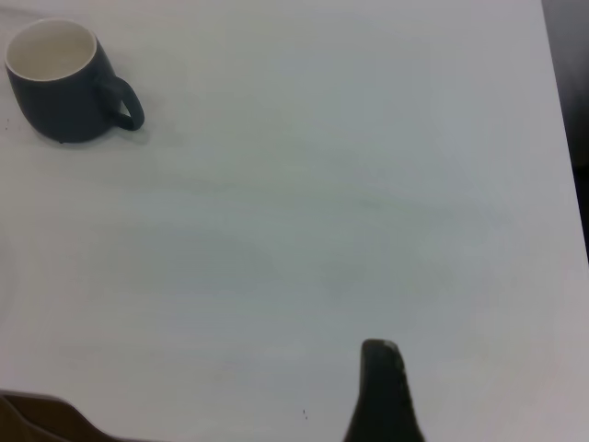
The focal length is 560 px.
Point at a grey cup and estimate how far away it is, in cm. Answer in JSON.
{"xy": [59, 81], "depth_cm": 48.6}
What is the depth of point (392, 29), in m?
0.662
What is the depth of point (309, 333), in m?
0.479
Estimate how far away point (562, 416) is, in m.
0.454
